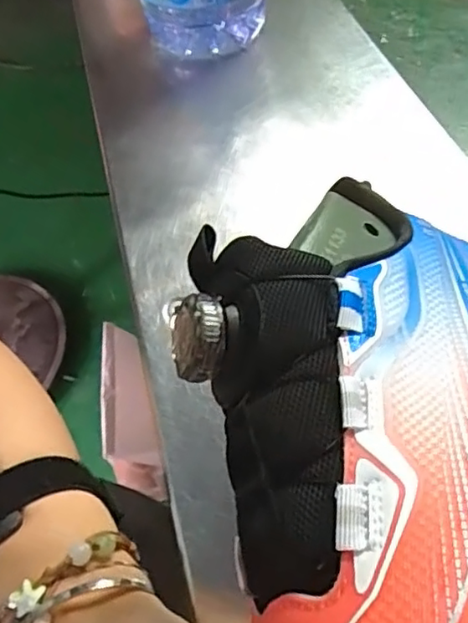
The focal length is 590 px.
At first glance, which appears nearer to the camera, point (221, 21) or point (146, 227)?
point (146, 227)

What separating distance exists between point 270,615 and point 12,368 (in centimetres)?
21.2

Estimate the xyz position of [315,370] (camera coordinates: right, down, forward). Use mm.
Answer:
(25, 17, 177)

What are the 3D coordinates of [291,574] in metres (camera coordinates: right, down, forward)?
(0.015, 0.066, 0.158)

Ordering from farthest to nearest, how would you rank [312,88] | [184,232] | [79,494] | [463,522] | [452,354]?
[312,88] > [184,232] > [79,494] > [452,354] > [463,522]

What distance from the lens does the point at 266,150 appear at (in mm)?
412

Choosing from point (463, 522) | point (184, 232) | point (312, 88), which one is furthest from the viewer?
point (312, 88)

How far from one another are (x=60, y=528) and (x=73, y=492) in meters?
0.018

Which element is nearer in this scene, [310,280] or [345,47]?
[310,280]

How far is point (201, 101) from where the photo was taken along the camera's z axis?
46.5cm

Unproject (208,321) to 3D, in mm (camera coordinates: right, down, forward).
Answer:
(-8, 2, 188)

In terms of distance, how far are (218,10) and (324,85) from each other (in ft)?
0.322

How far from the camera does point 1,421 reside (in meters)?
0.308

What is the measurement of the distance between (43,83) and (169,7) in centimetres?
126.0

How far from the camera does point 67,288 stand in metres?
1.327

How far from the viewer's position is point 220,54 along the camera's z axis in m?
0.474

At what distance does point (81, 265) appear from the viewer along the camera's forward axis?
1334mm

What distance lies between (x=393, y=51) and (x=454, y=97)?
0.075 metres

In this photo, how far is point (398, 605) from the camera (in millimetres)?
140

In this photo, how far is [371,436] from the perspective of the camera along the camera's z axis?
0.164 metres

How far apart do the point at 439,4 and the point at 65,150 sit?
1.192 meters

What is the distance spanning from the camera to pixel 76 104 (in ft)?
4.913

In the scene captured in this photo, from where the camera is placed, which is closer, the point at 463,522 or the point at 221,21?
the point at 463,522
